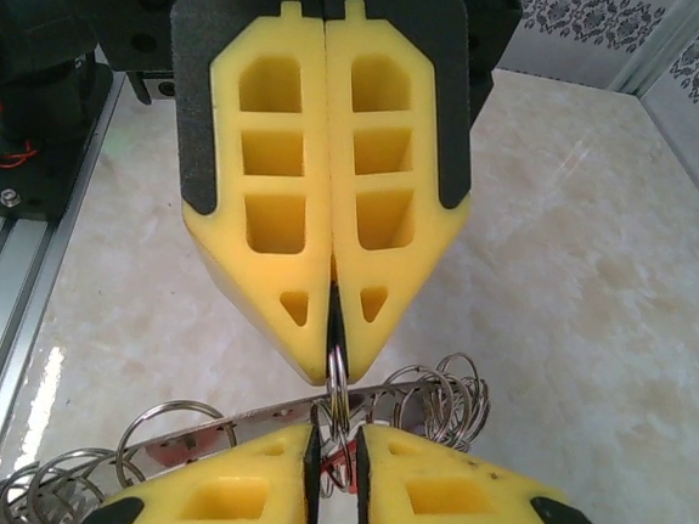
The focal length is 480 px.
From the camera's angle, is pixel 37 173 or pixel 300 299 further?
pixel 37 173

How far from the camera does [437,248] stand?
87 mm

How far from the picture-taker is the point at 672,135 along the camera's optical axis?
0.71m

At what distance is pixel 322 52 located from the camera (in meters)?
0.08

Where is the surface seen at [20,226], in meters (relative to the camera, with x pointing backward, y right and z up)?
(-0.358, -0.253, 0.027)

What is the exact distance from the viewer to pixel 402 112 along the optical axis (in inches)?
3.36

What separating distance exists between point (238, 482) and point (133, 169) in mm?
404

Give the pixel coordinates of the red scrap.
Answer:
[354,483]

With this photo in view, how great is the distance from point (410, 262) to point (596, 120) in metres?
0.70

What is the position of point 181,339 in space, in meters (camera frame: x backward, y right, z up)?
(-0.337, -0.120, -0.056)

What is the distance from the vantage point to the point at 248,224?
0.09m

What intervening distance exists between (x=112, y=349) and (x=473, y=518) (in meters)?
0.32

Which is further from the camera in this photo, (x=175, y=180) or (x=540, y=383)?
(x=175, y=180)

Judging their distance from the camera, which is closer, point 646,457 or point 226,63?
point 226,63

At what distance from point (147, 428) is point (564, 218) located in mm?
455

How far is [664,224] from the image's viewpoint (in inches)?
22.28

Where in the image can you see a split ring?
(337, 396)

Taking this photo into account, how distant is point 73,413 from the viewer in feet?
0.95

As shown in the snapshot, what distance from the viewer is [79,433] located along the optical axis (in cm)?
28.6
